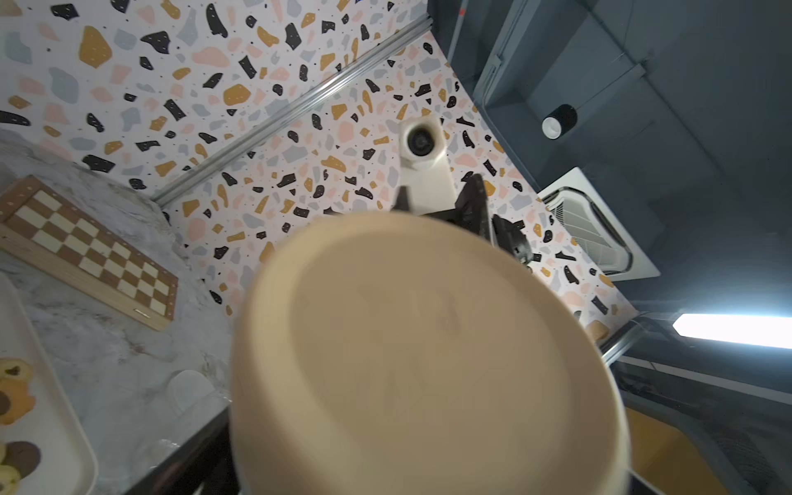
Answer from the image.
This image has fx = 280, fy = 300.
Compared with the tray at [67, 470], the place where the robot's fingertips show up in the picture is higher.
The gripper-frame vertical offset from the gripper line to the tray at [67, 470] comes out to 20.3 centimetres down.
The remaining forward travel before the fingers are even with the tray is 8.9 centimetres.
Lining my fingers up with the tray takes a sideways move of 31.3 centimetres to the left.
